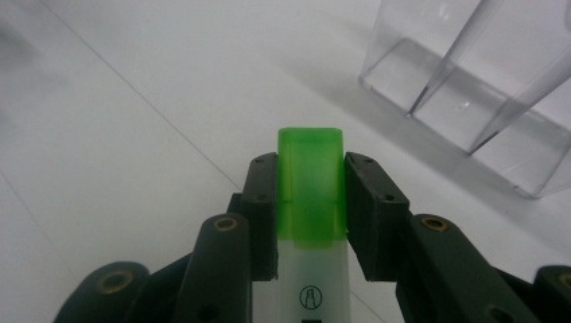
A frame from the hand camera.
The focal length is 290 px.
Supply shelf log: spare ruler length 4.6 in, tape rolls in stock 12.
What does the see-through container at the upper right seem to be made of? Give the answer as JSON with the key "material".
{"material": "clear plastic"}

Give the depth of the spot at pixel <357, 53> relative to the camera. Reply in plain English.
It's 21.1cm away.

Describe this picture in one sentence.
A black gripper holds a green-and-white highlighter above a white surface, with a clear plastic container with compartments nearby.

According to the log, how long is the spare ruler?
The spare ruler is 4.6 inches long.

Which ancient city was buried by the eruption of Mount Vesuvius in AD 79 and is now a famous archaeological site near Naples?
The city was Pompeii.

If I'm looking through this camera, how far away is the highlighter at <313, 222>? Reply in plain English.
8.7cm or so.

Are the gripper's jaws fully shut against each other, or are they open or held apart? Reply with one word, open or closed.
Open

